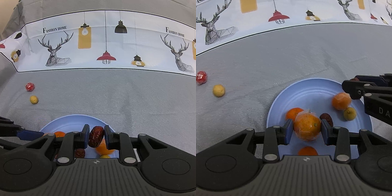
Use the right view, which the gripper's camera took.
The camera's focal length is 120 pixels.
**Question:** gripper aperture needed for the plastic-wrapped orange at [307, 125] in mm? Just the number.
**Answer:** 37

**Question:** What's the z-distance of the small yellow-green fruit at [350, 113] from the camera in mm? Just the number.
**Answer:** 225

